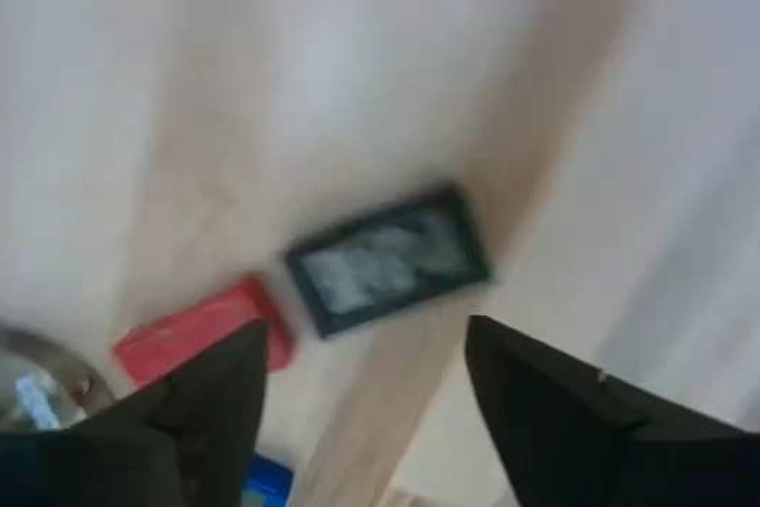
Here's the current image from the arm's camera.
Prompt: What is the distance between the camera and the small black clock at x=403, y=254? I need it in inches. Leave out the unit.
Response: 6.0

Prompt: Gripper-to-small black clock at x=403, y=254 alignment offset, please. I need it in inches.
Response: 0.5 to the right / 0.2 up

